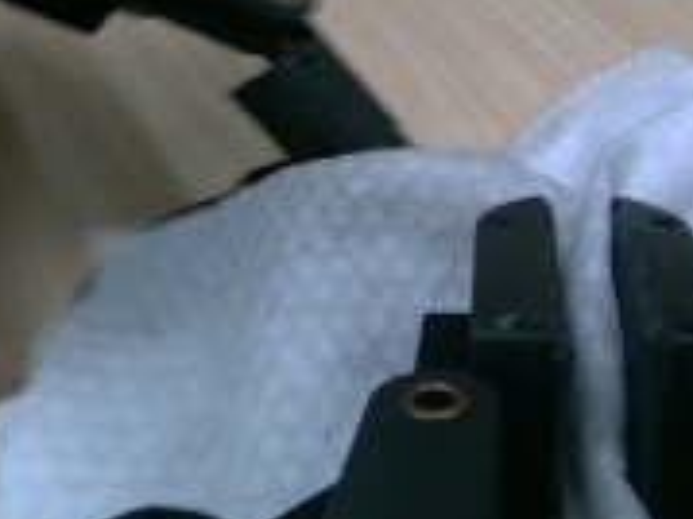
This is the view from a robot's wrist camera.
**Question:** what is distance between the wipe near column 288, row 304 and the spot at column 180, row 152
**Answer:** approx 11cm

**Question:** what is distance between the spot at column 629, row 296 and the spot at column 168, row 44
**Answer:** approx 16cm

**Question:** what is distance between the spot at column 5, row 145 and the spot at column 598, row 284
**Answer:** approx 15cm

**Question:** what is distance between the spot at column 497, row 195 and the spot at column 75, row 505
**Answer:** approx 5cm

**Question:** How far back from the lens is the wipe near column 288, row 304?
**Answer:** Looks like 9cm.

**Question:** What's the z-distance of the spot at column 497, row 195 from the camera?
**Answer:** About 9cm.

